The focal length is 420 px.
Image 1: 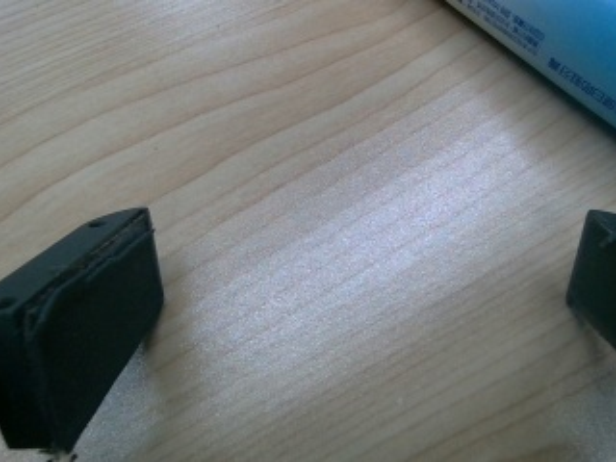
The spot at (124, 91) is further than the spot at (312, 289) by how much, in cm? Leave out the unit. 2.5
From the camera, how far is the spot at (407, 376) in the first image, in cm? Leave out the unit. 9.2
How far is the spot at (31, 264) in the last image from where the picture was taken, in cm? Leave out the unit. 6.6
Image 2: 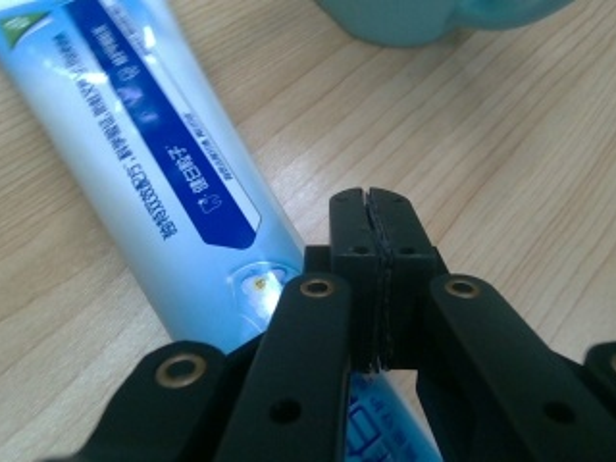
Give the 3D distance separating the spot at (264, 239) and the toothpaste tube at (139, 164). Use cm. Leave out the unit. 3.6
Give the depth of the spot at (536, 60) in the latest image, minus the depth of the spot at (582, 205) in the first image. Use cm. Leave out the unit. 6.3
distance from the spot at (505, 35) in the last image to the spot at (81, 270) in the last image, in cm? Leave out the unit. 18.1
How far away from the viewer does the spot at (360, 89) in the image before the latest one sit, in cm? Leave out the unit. 12.2
